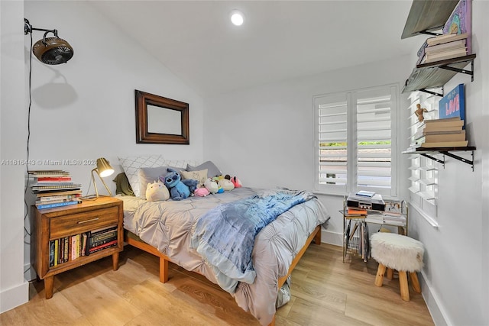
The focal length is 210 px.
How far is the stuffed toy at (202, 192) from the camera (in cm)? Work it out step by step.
Endpoints: (193, 192), (209, 192)
Physical span ≈ 20.0 cm
Apparent span = 209 − 193 = 16 px
Depth = focal length × physical span ÷ apparent span = 210 × 20.0 ÷ 16 = 262.5 cm
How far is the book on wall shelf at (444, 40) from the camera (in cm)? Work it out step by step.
Endpoints: (426, 42), (467, 34)
Physical span ≈ 21.2 cm
Apparent span = √((467 − 426)² + (42 − 34)²) = 42 px
Depth = focal length × physical span ÷ apparent span = 210 × 21.2 ÷ 42 = 106.0 cm
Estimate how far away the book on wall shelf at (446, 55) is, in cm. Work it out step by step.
Endpoints: (422, 60), (466, 51)
Physical span ≈ 23.0 cm
Apparent span = √((466 − 422)² + (60 − 51)²) = 45 px
Depth = focal length × physical span ÷ apparent span = 210 × 23.0 ÷ 45 = 107.3 cm
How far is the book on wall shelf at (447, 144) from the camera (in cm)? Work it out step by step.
Endpoints: (420, 145), (467, 143)
Physical span ≈ 24.7 cm
Apparent span = √((467 − 420)² + (145 − 143)²) = 47 px
Depth = focal length × physical span ÷ apparent span = 210 × 24.7 ÷ 47 = 110.4 cm
